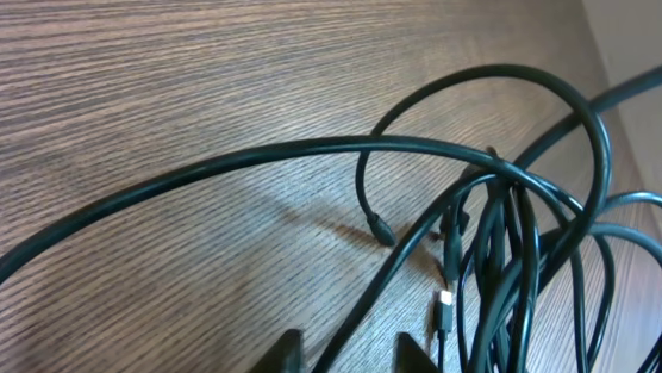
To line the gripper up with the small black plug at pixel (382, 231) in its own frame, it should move 0.02 m right and 0.02 m down.
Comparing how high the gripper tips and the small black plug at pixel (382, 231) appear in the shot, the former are lower.
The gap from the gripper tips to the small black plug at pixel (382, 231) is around 0.10 m.
